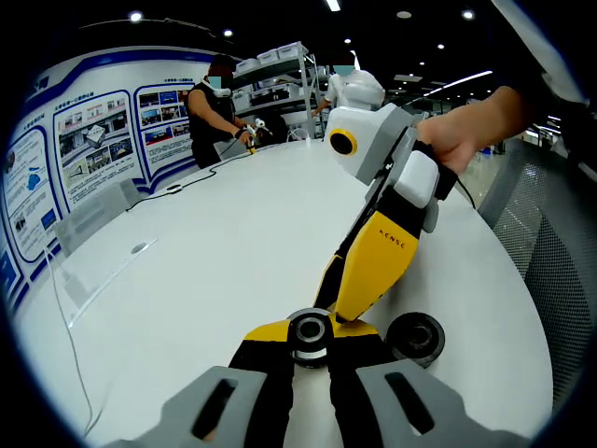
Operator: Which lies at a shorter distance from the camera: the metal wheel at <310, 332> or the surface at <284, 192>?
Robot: the metal wheel at <310, 332>
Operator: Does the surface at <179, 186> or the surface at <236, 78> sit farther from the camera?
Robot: the surface at <236, 78>
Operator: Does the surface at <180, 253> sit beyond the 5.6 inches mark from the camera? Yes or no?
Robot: yes
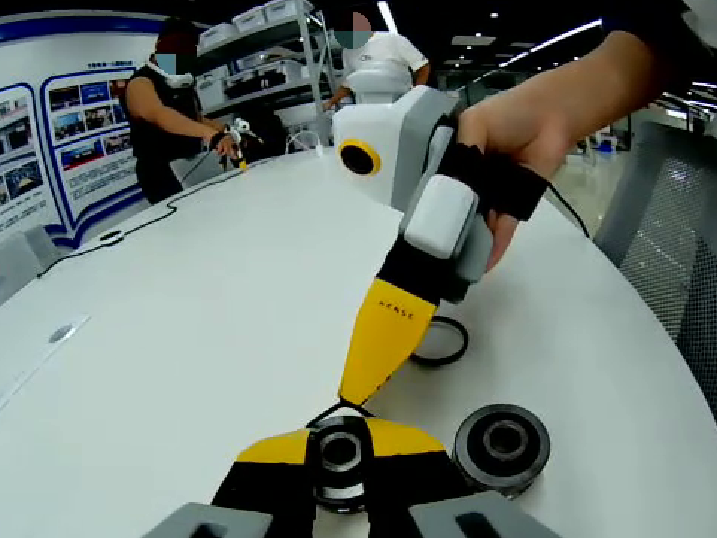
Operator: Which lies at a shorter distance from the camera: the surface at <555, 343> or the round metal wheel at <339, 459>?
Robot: the round metal wheel at <339, 459>
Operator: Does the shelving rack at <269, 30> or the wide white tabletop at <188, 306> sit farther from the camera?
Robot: the shelving rack
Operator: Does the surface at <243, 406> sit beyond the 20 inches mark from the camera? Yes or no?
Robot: no
